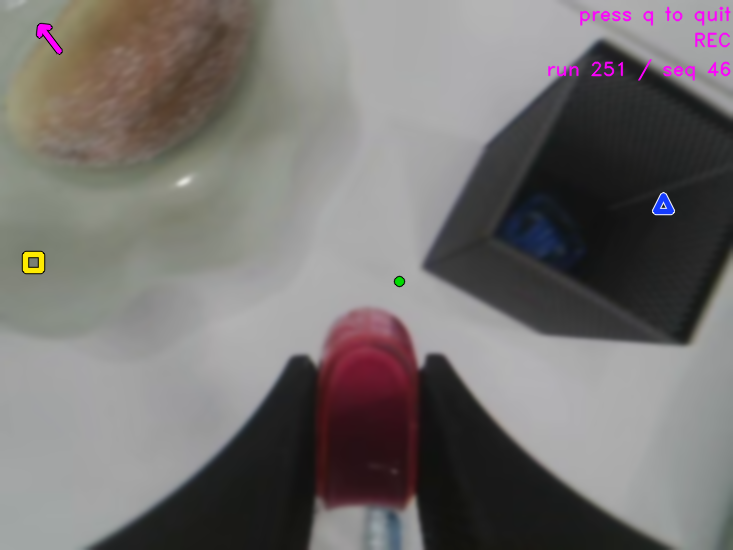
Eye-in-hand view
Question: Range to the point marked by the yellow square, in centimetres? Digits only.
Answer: 25.3

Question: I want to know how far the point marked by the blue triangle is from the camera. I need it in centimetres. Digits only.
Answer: 22.1

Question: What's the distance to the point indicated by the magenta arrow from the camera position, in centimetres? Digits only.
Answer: 26.0

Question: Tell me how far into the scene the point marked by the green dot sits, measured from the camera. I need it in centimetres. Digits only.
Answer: 26.9

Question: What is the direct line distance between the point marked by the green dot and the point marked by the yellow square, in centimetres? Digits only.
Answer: 16.5

